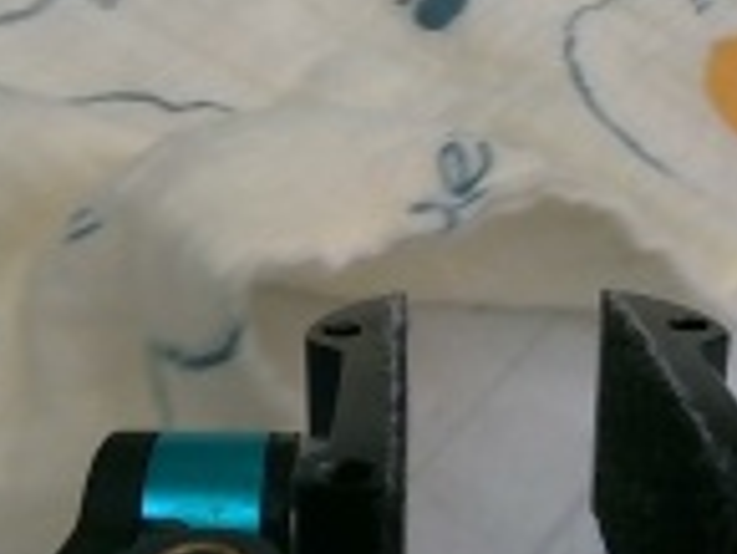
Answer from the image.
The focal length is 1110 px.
measured depth of the point at [480, 99] ... 194 millimetres
true distance the point at [261, 2] to the point at [688, 114] ... 81 millimetres
distance camera to the point at [688, 114] ... 191 millimetres
depth to the point at [587, 7] ... 209 millimetres
the point at [119, 58] observed depth ... 201 millimetres
Euclidean the point at [597, 99]–the point at [414, 7] ... 40 millimetres
the point at [261, 2] depth ... 211 millimetres
range to the point at [597, 99] ... 194 millimetres
